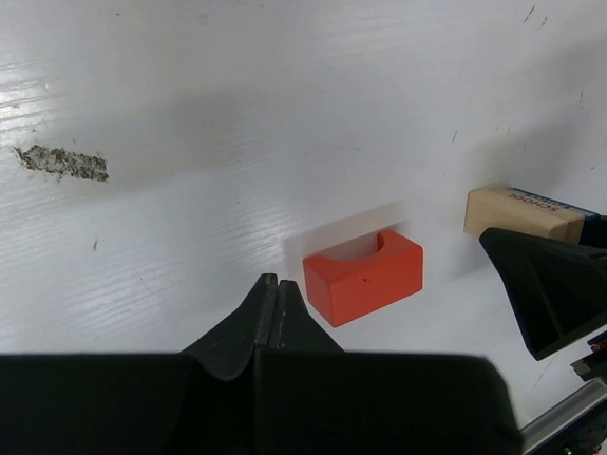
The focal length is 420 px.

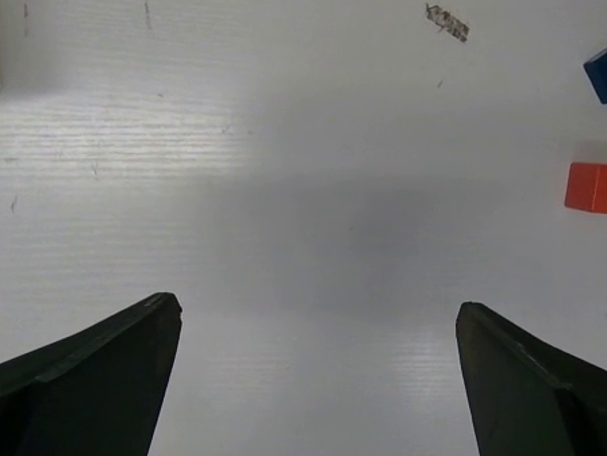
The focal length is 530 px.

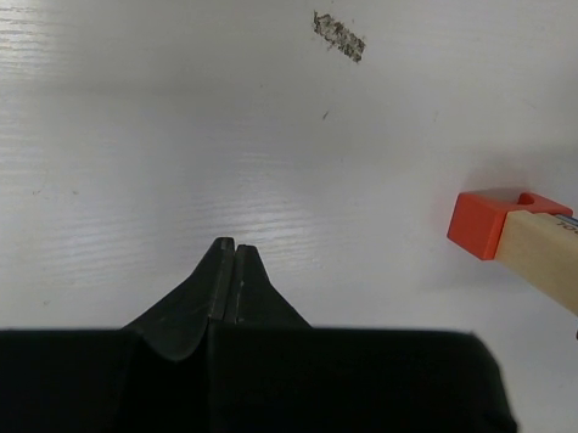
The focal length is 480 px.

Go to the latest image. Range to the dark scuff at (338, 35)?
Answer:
217 mm
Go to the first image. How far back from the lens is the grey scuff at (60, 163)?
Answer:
159 mm
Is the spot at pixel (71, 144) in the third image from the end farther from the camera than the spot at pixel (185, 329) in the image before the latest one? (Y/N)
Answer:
N
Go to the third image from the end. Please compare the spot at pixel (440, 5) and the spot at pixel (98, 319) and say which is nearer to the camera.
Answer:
The spot at pixel (98, 319)
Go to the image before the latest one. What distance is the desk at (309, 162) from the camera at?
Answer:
327 mm
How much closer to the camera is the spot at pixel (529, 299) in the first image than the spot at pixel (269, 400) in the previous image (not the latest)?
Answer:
115 mm
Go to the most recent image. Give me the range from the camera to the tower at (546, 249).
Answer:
244 mm
